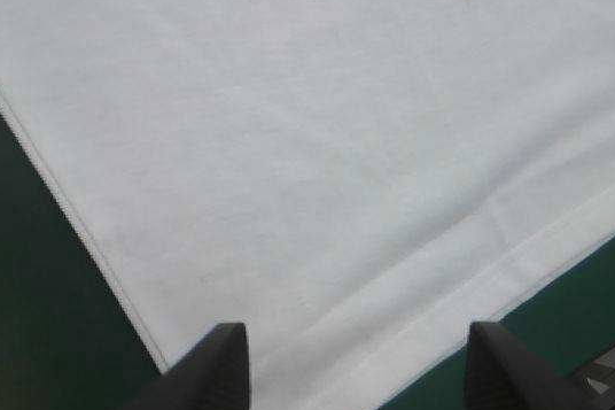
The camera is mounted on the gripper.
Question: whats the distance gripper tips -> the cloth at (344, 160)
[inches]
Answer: 5.6 in.

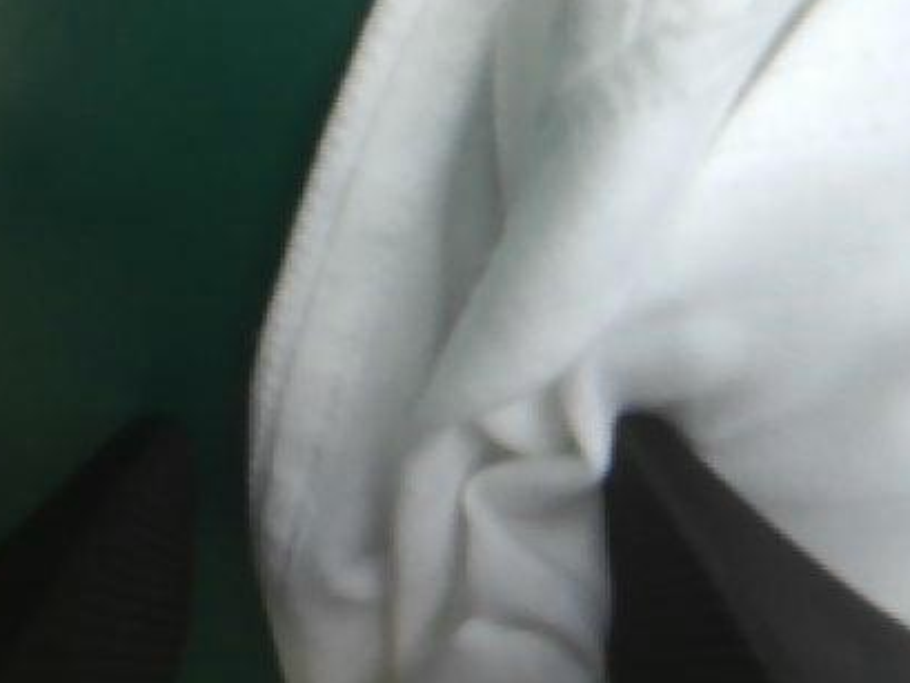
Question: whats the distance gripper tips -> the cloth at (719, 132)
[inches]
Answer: 2.1 in.

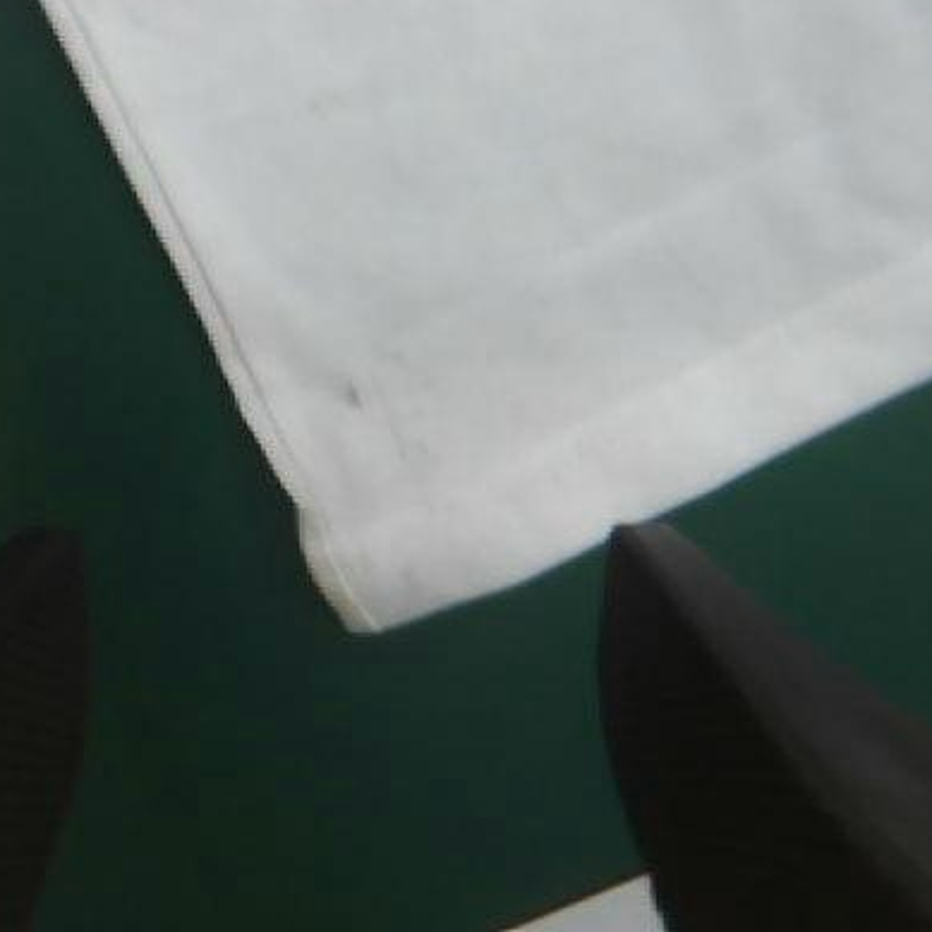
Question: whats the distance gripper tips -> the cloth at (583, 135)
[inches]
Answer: 3.9 in.

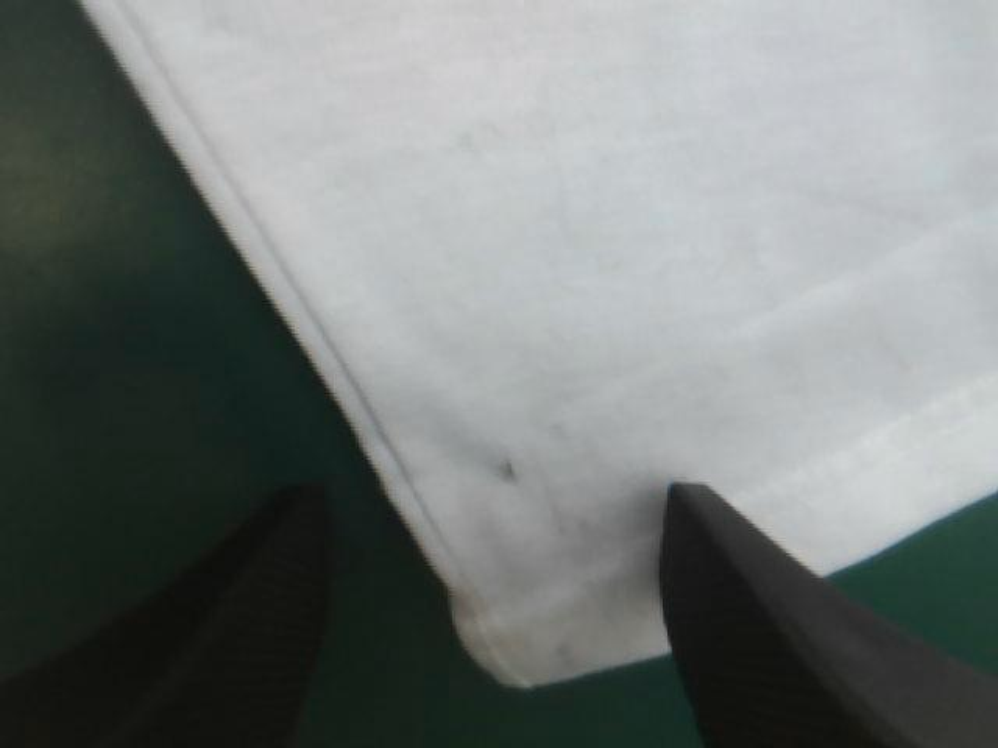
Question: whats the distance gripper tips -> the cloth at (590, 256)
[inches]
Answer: 1.8 in.

